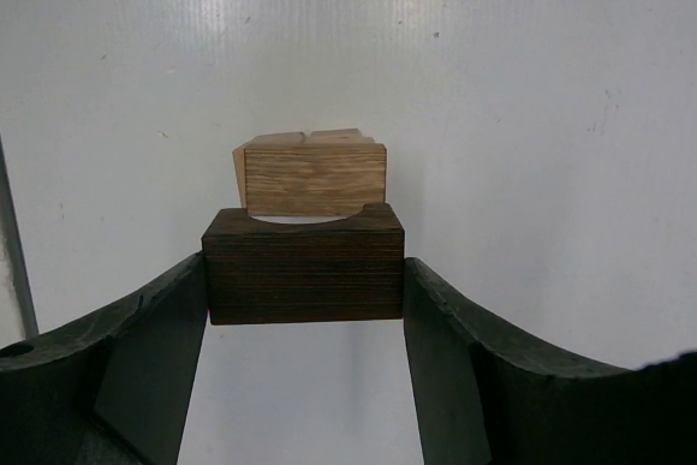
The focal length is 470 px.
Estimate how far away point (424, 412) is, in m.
0.115
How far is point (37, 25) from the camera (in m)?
0.285
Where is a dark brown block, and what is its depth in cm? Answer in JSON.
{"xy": [334, 269], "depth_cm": 13.9}
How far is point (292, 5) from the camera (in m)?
0.277
